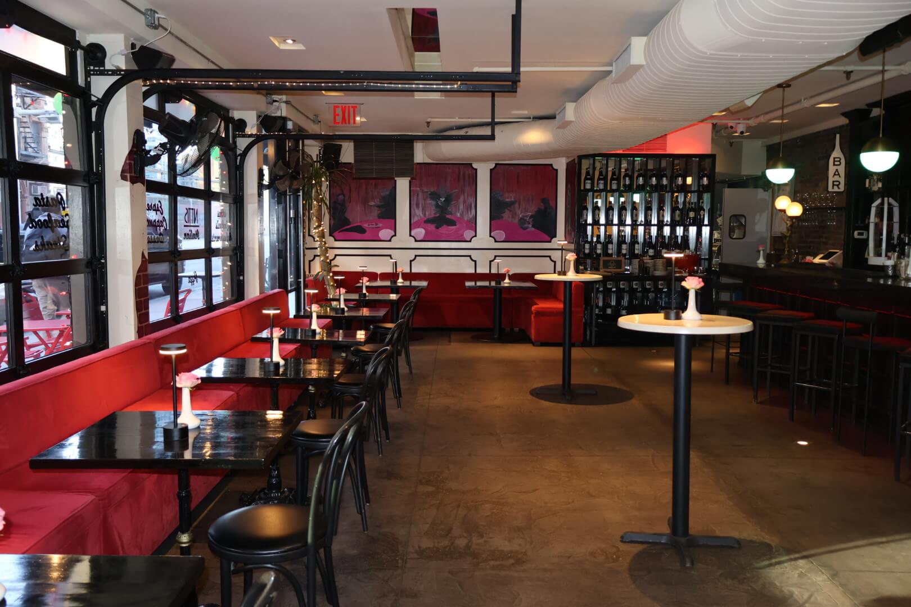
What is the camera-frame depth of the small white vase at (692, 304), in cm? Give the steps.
Edge pixels: (689, 289), (695, 320)
True size across the line of sight ≈ 16.1 cm
Size in pixels = √((695 - 689)² + (320 - 289)²) = 32 px
Focal length ≈ 730 px
Depth = focal length · true size / size in pixels = 730 · 16.1 / 32 = 367.3 cm
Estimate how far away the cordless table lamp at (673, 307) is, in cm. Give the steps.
Edge pixels: (673, 251), (673, 320)
True size across the line of sight ≈ 34.5 cm
Size in pixels = 320 - 251 = 69 px
Depth = focal length · true size / size in pixels = 730 · 34.5 / 69 = 365.0 cm
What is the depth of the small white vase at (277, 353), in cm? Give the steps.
Edge pixels: (273, 338), (280, 365)
True size across the line of sight ≈ 17.1 cm
Size in pixels = √((280 - 273)² + (365 - 338)²) = 28 px
Depth = focal length · true size / size in pixels = 730 · 17.1 / 28 = 445.8 cm
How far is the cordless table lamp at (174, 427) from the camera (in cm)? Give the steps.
Edge pixels: (172, 343), (174, 442)
True size across the line of sight ≈ 40.2 cm
Size in pixels = √((174 - 172)² + (442 - 343)²) = 99 px
Depth = focal length · true size / size in pixels = 730 · 40.2 / 99 = 296.4 cm
